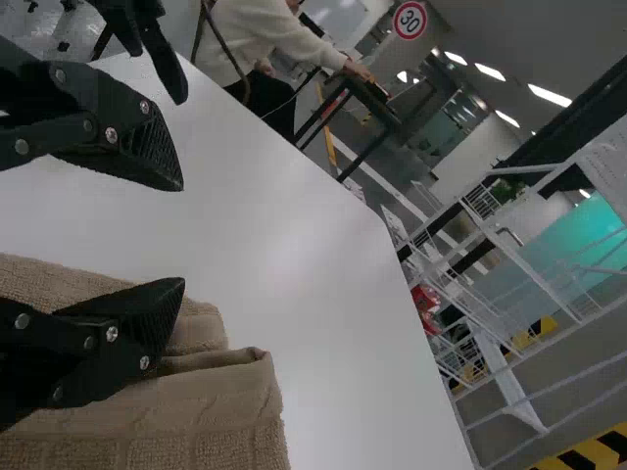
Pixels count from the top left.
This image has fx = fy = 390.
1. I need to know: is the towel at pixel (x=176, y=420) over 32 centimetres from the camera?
Nope
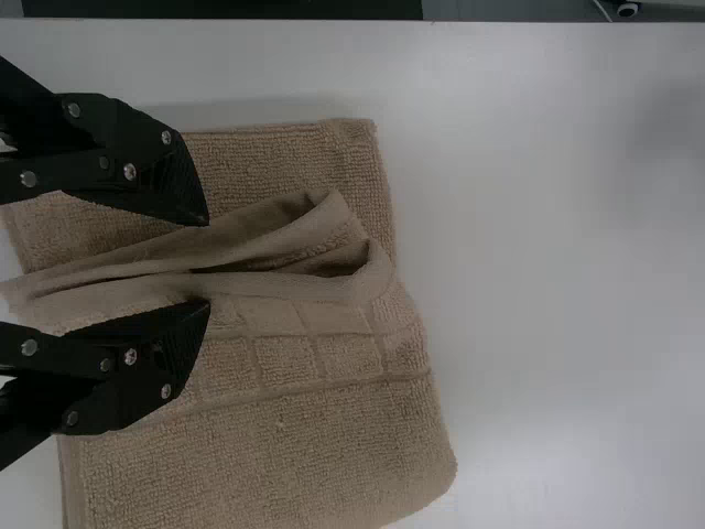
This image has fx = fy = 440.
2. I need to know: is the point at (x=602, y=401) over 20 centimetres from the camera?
Yep
